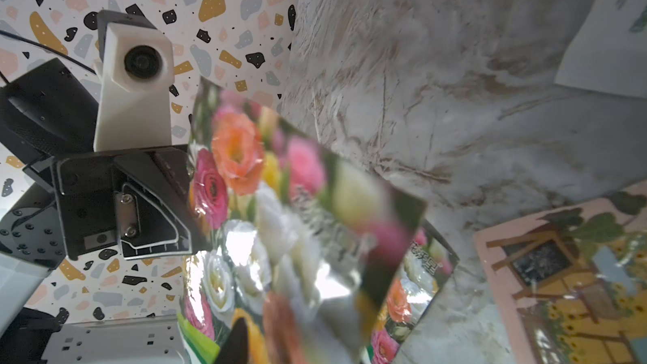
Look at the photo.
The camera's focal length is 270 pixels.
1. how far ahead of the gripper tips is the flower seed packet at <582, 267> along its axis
approximately 3cm
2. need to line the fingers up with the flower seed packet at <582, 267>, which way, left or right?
right
